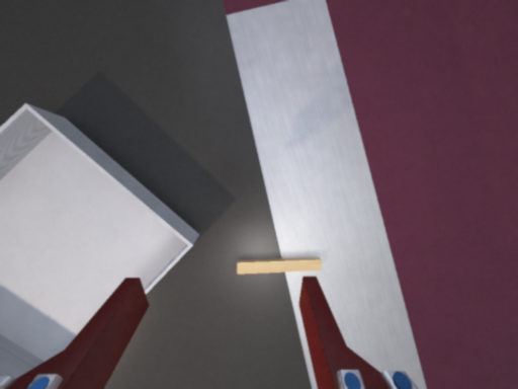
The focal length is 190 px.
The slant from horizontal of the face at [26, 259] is 0°.
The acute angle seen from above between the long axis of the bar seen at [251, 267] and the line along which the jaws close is 2°.
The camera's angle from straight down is 9°.
